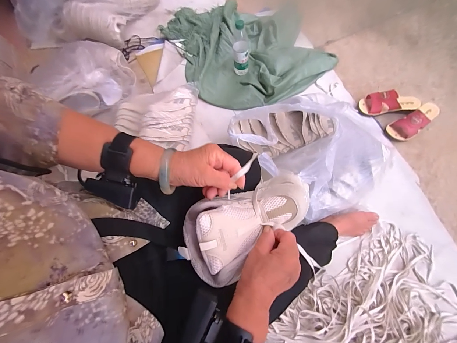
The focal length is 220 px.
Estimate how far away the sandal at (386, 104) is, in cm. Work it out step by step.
Endpoints: (358, 108), (419, 99)
Actual size ≈ 24.4 cm
Size in pixels = sqrt((419 - 358)^2 + (108 - 99)^2) = 62 px
Depth = focal length * actual size / size in pixels = 220 * 24.4 / 62 = 86.6 cm
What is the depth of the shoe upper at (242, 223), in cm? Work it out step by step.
Endpoints: (193, 269), (296, 175)
Actual size ≈ 21.6 cm
Size in pixels = sqrt((296 - 193)^2 + (269 - 175)^2) = 139 px
Depth = focal length * actual size / size in pixels = 220 * 21.6 / 139 = 34.2 cm
